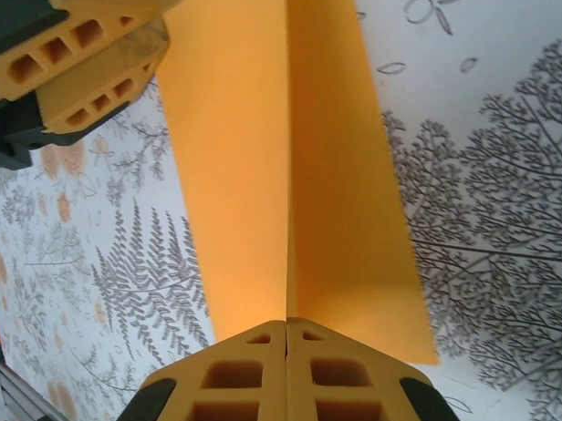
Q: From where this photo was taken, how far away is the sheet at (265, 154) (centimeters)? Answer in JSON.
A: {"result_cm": 13.0}
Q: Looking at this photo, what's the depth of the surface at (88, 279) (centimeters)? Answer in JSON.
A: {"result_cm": 25.8}
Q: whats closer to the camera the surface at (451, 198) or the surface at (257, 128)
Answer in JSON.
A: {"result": "surface at (451, 198)"}
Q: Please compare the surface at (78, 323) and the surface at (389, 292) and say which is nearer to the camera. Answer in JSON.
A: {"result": "surface at (389, 292)"}
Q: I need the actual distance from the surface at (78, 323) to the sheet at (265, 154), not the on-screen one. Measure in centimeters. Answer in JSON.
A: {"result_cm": 25.1}
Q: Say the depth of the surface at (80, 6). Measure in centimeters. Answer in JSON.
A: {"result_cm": 10.9}
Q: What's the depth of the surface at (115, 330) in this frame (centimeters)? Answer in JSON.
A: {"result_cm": 24.5}
